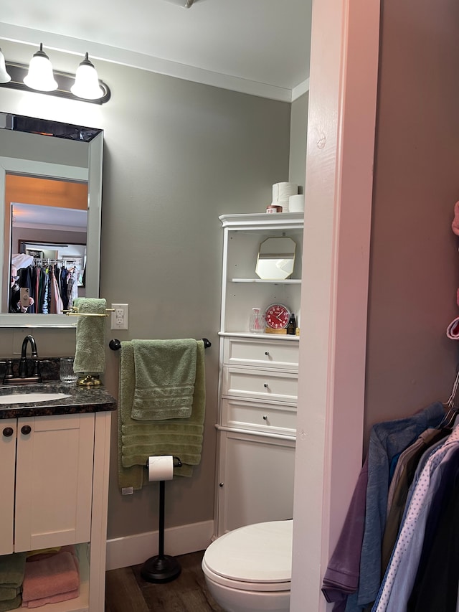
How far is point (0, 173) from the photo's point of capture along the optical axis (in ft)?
7.22

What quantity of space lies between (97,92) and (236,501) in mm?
2147

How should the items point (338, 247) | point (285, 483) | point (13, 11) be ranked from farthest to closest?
point (285, 483) → point (13, 11) → point (338, 247)

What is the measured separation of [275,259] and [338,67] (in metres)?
1.60

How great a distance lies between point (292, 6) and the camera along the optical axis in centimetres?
197

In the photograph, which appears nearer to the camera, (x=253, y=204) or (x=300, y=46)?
(x=300, y=46)

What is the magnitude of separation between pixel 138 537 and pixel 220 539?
875 mm

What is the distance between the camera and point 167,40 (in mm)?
2275

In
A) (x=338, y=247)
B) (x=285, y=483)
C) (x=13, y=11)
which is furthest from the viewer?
(x=285, y=483)

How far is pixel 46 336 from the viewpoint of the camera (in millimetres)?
2271

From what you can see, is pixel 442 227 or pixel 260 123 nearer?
pixel 442 227

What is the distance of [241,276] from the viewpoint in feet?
8.70

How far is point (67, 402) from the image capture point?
1852mm

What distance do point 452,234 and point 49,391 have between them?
1.67 meters

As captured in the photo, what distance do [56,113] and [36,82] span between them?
6.9 inches

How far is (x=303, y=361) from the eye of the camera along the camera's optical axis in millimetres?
1130

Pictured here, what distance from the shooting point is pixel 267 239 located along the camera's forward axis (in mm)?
2676

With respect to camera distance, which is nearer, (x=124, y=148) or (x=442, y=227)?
(x=442, y=227)

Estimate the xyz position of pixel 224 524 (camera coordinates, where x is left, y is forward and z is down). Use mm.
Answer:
(29, 2582, 1164)

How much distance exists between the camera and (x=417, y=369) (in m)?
1.18

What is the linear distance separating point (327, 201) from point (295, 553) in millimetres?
821

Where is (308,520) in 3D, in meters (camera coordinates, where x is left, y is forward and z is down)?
(-0.18, 1.10, 0.49)

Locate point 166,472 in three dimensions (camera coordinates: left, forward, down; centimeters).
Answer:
(30, 228, 79)
